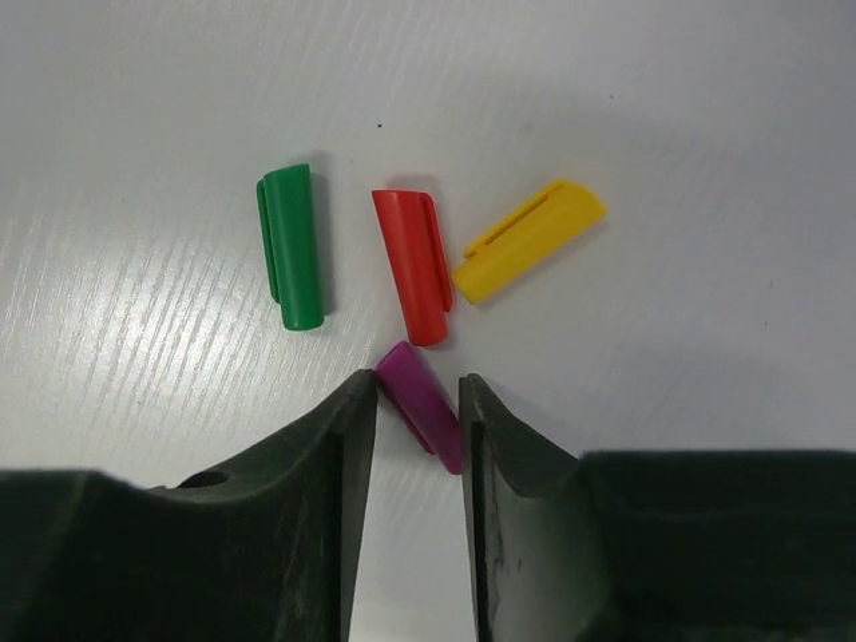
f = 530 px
1. To keep a tool well away from the red cap at column 405, row 213, on which side of the yellow cap at column 563, row 210 should it wait, right or left in the image?
A: left
B: right
B
2. If the robot exchanged the positions of the yellow cap at column 563, row 210 and the green cap at column 284, row 193, would the green cap at column 284, row 193 appear on the right or left of the yellow cap at column 563, row 210?
A: right
B: left
A
